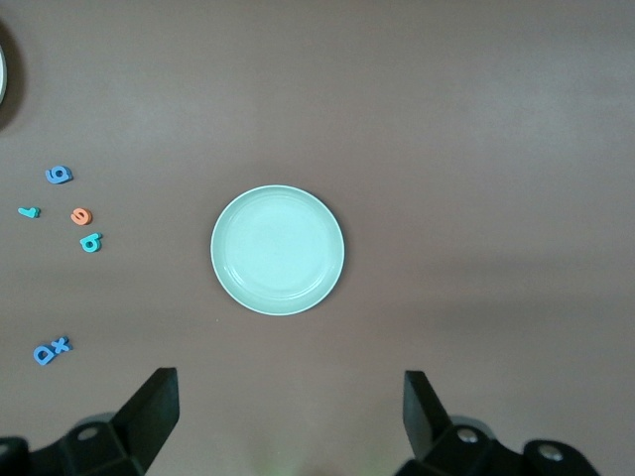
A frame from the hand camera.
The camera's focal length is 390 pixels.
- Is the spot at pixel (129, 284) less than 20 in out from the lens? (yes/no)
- no
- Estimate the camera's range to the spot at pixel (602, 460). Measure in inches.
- 25.5 in
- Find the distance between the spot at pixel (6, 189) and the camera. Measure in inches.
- 23.1 in
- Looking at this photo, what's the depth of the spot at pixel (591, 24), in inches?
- 20.8 in
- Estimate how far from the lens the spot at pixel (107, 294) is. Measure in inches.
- 24.2 in
